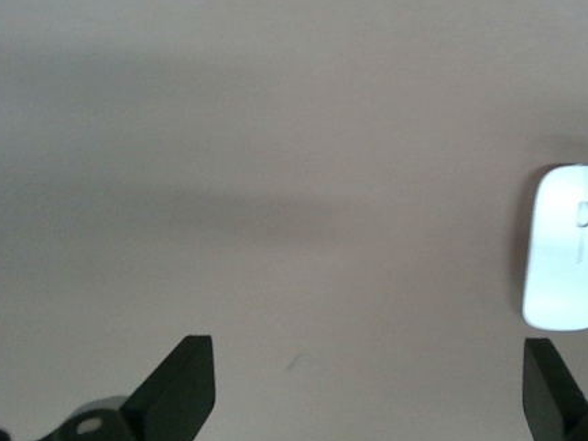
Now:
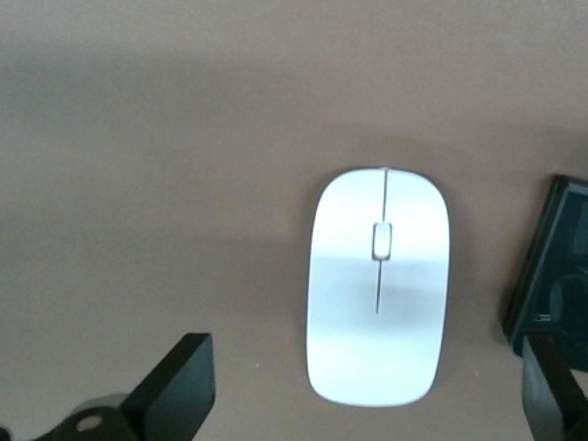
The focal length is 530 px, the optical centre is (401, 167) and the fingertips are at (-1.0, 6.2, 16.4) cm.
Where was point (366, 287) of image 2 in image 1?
[570, 247]
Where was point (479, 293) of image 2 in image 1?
out of view
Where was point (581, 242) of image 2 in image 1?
out of view
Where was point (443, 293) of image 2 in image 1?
out of view
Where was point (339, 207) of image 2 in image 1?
[553, 192]
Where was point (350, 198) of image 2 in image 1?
[562, 185]
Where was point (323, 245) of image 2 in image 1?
[543, 218]
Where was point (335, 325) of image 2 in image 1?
[548, 274]
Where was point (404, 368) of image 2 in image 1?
out of view
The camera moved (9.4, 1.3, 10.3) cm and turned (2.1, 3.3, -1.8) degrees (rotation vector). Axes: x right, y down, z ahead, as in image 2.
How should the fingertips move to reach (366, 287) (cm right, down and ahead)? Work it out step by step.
In image 1: (570, 247)
Lens distortion: small
Corrected for the turn = (570, 247) rotated by (-2.1, -3.3, 1.8) degrees = (535, 270)
Disparity in x = 535 - 366 = 169 px
Pixels from centre = 535 - 401 = 134 px
Depth = (focal length * move right - pixels from centre * move ahead) / disparity = (530 * 9.4 - 134 * 10.3) / 169 = (4982 - 1380.2) / 169 = 3601.8 / 169 = 21.3 cm
Right of the camera = (x - centre x) * depth / focal length = (366 - 401) * 21.3 / 530 = -1.4 cm
Down from the camera = (y - centre y) * depth / focal length = (287 - 167) * 21.3 / 530 = 4.8 cm
Offset = (right, down, depth) - fingertips = (-1.4, 4.8, 21.3) - (-1.0, 6.2, 16.4) = (-0.4, -1.4, 4.9) cm
If I closed now, would that point be between the fingertips? no
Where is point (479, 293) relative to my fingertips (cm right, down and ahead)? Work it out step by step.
In image 1: out of view, so can't triangulate
Depth by eye: about 23.6 cm
Right of the camera = (x - centre x) * depth / focal length = (479 - 401) * 23.6 / 530 = 3.5 cm
Down from the camera = (y - centre y) * depth / focal length = (293 - 167) * 23.6 / 530 = 5.6 cm
Offset = (right, down, depth) - fingertips = (3.5, 5.6, 23.6) - (-1.0, 6.2, 16.4) = (4.5, -0.6, 7.2) cm
If I closed now, would that point be between the fingertips? no
